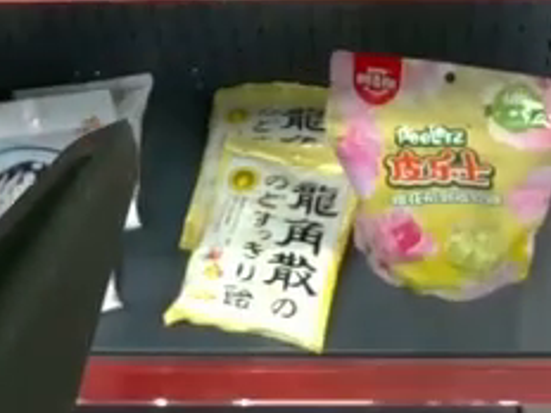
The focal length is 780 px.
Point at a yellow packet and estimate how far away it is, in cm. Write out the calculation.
Location: (262, 269)
Opposite edges: (207, 226), (341, 257)
Span in the image = sqrt((341 - 207)^2 + (257 - 226)^2) = 138 px
Real span: about 11.8 cm
Distance = focal length * real span / span in the image = 780 * 11.8 / 138 = 66.7 cm
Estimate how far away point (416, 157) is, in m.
0.564
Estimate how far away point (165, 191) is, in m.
0.726
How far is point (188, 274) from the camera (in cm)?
64.9
